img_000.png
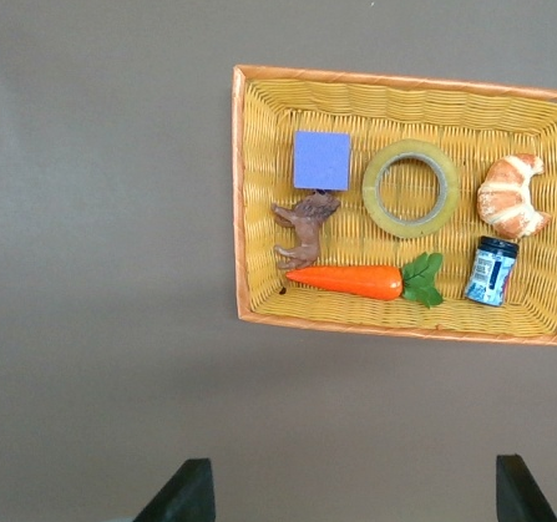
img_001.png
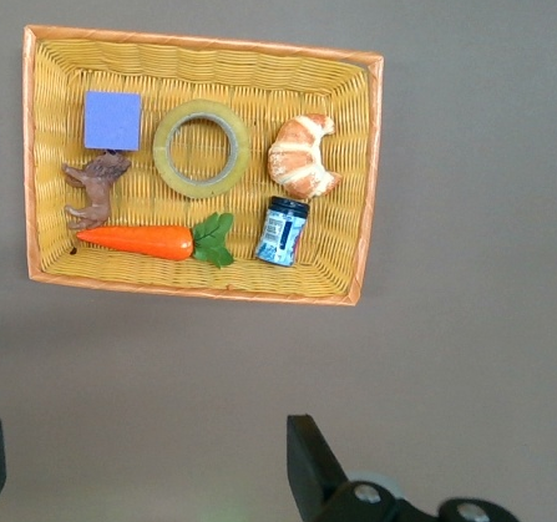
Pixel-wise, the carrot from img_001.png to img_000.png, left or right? right
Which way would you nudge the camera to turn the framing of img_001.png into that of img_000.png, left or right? left
